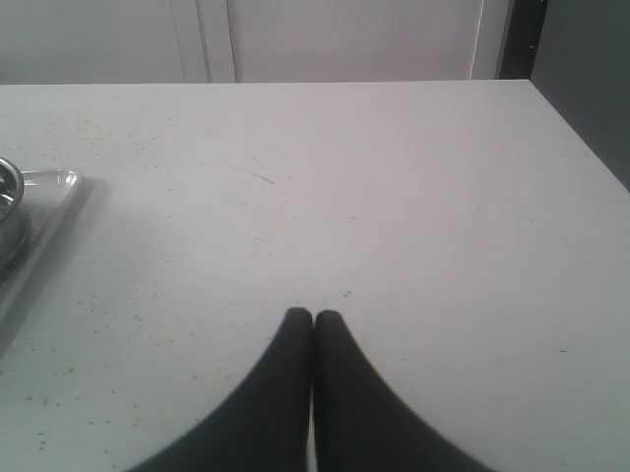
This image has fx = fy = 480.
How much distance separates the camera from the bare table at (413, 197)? 46.5 centimetres.
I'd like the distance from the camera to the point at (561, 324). 33.6 centimetres.
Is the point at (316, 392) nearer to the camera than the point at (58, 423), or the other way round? The point at (316, 392).
